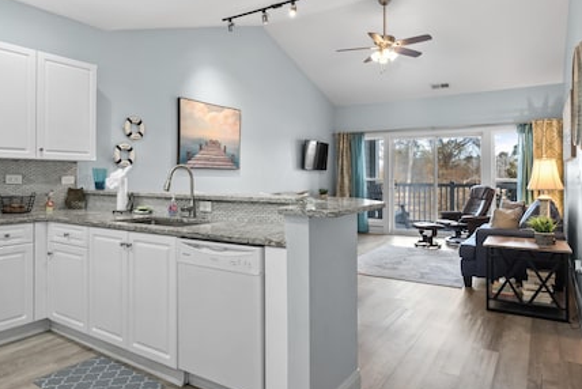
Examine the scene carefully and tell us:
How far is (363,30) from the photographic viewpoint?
6114mm

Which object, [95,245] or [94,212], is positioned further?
[94,212]

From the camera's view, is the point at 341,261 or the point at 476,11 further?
the point at 476,11

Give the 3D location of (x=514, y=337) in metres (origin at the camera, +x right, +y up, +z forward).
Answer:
(1.63, -1.04, 3.08)

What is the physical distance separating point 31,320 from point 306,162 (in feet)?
17.7

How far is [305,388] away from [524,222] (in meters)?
3.65

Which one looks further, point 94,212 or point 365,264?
point 365,264

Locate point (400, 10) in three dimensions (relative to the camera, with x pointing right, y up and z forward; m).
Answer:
(1.47, 2.49, 5.43)

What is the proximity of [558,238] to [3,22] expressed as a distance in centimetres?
532

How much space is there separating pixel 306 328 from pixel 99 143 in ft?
10.9

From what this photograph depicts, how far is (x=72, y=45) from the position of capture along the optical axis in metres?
3.89

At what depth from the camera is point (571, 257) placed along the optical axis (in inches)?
170

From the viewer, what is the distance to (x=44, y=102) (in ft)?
10.9

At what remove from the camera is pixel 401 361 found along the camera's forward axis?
8.85 feet

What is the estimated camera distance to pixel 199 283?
216 centimetres

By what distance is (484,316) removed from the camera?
11.5 ft

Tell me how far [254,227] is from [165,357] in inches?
34.7

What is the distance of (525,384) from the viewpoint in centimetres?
241

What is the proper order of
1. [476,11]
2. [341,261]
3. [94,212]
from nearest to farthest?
1. [341,261]
2. [94,212]
3. [476,11]

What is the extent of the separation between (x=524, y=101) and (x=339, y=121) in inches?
137

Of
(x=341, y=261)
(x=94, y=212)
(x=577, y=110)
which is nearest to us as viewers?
(x=341, y=261)

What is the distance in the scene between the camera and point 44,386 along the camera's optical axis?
2.35 metres

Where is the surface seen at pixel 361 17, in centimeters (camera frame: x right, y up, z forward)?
(99, 253, 572)
